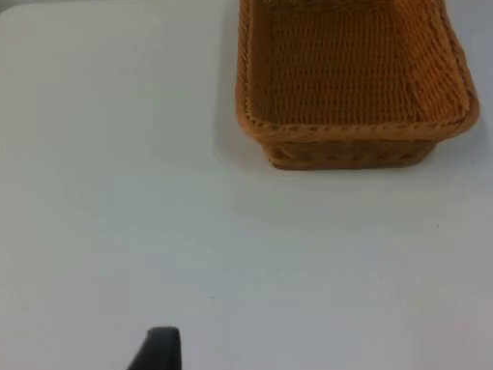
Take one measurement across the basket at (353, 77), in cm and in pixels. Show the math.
Physical size ≈ 20.7 cm
Opposite edges: (238, 64), (466, 64)
Size in the image = 466 - 238 = 228 px
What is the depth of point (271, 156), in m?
0.552
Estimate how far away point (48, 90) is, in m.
0.680
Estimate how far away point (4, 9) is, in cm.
82.7
